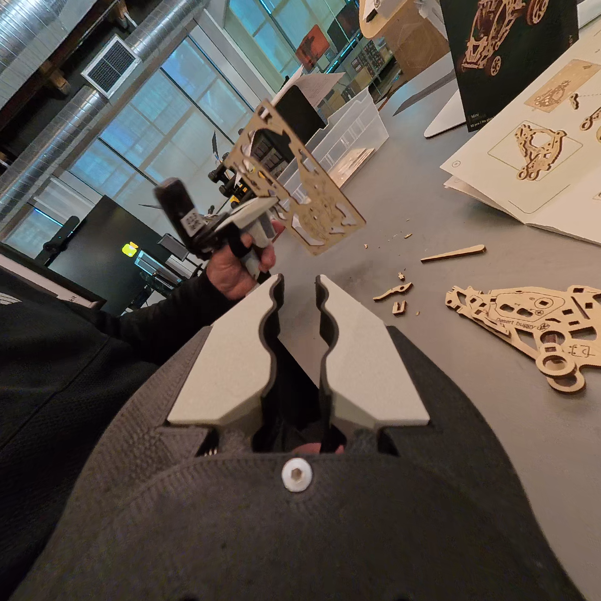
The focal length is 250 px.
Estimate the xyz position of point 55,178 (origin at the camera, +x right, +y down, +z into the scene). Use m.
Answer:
(-3.578, -1.781, 3.684)

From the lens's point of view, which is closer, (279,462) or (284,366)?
(279,462)

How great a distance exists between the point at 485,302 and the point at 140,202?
17.738ft

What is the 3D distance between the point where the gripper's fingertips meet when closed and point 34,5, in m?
3.698

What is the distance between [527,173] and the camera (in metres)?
0.194

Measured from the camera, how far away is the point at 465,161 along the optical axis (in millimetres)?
219

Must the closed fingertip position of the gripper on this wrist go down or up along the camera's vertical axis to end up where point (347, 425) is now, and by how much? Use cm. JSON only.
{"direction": "down", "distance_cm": 5.0}

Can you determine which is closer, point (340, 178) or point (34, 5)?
point (340, 178)

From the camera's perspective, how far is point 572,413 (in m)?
0.117

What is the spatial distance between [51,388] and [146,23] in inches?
201.65

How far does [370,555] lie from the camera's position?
40 mm

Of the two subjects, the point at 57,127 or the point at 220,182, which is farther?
the point at 220,182

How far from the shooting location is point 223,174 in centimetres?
129.3

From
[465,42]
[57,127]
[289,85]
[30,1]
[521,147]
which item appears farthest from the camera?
[57,127]

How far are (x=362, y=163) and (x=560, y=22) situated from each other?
0.361m

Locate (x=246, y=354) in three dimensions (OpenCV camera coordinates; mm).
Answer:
(-17, 17, 82)

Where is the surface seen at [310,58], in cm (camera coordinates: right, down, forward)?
(18.1, -430.9, 448.2)

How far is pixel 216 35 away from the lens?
4054 millimetres

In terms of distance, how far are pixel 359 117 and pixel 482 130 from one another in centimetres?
36.6

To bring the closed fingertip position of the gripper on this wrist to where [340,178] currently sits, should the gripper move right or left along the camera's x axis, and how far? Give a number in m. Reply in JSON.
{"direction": "right", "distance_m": 0.090}

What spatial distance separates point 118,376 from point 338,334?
29.6 centimetres

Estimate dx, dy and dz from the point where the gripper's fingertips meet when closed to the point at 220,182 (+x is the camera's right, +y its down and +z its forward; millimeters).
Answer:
(-1519, -2217, 4636)

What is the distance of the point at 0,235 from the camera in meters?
3.424

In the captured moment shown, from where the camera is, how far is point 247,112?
15.548 ft

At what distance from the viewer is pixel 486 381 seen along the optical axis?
0.149m

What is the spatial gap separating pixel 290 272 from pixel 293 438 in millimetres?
317

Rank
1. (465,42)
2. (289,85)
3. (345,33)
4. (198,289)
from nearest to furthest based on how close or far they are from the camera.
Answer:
1. (465,42)
2. (198,289)
3. (289,85)
4. (345,33)
